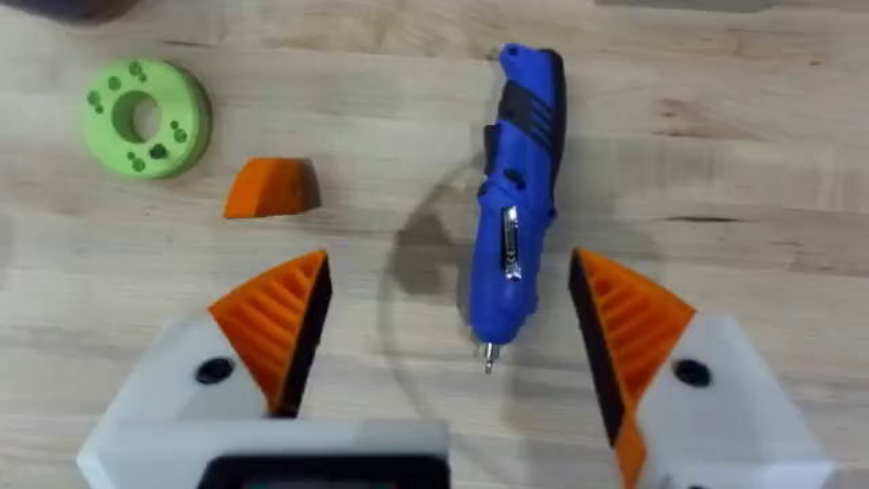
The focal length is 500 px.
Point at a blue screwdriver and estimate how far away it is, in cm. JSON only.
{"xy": [523, 137], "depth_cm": 32.6}
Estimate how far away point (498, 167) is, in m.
0.331
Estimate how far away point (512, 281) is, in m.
0.327
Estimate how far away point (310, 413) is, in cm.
39.2
